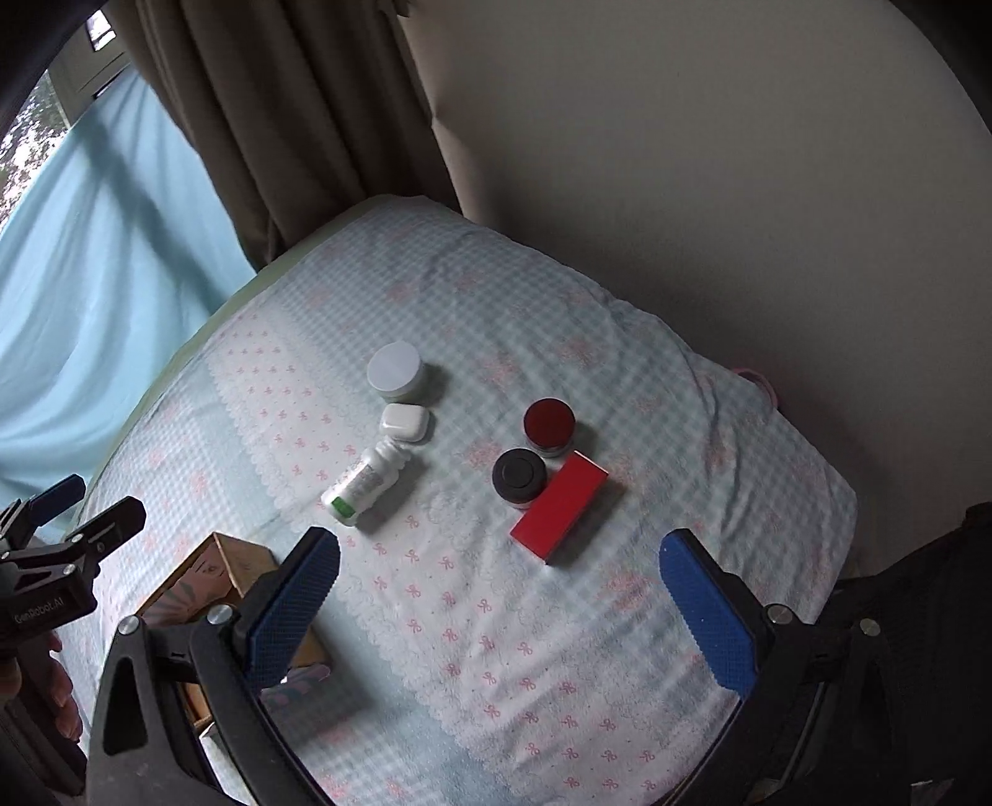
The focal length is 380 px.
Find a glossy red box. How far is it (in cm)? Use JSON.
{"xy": [549, 519], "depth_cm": 33.9}
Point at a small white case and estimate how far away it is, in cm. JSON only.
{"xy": [401, 421], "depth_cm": 42.8}
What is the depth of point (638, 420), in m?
0.402
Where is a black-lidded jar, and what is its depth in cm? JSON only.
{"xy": [518, 471], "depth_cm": 35.8}
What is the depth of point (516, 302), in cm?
49.5
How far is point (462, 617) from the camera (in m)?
0.346
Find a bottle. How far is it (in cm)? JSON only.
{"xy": [373, 474], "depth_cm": 38.1}
